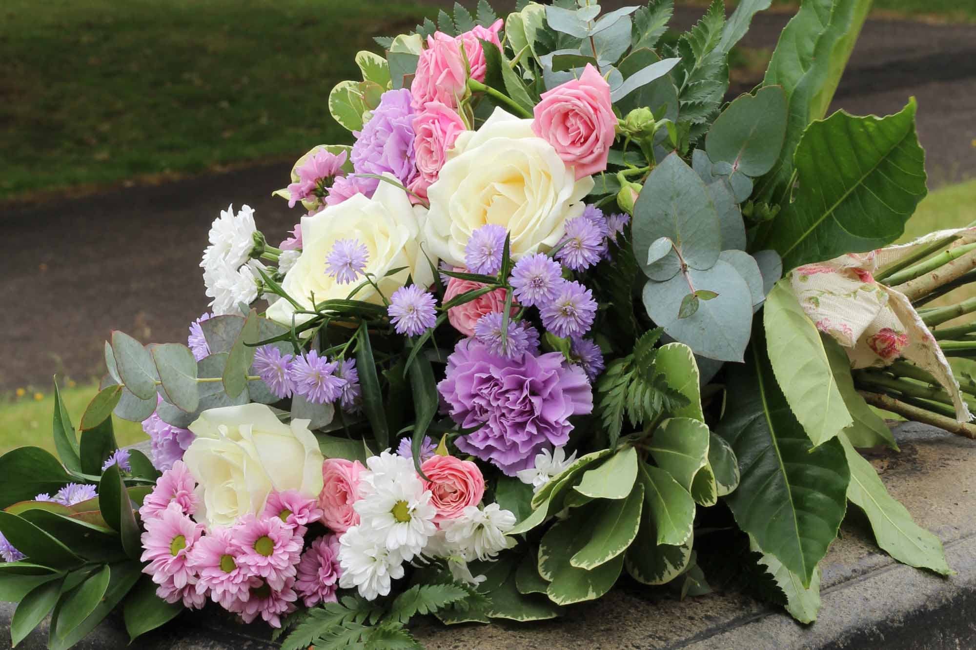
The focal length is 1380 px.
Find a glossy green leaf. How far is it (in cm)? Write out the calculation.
Position in the image: (781, 469)
Endpoints: (755, 329), (812, 577)
Apparent span = √((812 - 755)² + (577 - 329)²) = 254 px
Real span ≈ 11.8 cm
Distance from the camera = focal length × real span / apparent span = 1380 × 11.8 / 254 = 64.1 cm
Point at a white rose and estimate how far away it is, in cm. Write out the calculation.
Position in the image: (502, 190)
Endpoints: (428, 214), (588, 177)
Apparent span = √((588 - 428)² + (214 - 177)²) = 164 px
Real span ≈ 8.0 cm
Distance from the camera = focal length × real span / apparent span = 1380 × 8.0 / 164 = 67.3 cm
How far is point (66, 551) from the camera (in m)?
0.648
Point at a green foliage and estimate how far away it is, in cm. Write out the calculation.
Position in the image: (850, 187)
Endpoints: (783, 264), (914, 104)
Apparent span = √((914 - 783)² + (264 - 104)²) = 207 px
Real span ≈ 9.6 cm
Distance from the camera = focal length × real span / apparent span = 1380 × 9.6 / 207 = 64.0 cm
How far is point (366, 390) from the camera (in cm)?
66.0
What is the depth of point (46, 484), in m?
0.724
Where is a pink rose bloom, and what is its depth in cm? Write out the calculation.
Position in the image: (578, 122)
Endpoints: (583, 176), (586, 64)
Apparent span = √((586 - 583)² + (176 - 64)²) = 112 px
Real span ≈ 5.4 cm
Distance from the camera = focal length × real span / apparent span = 1380 × 5.4 / 112 = 66.5 cm
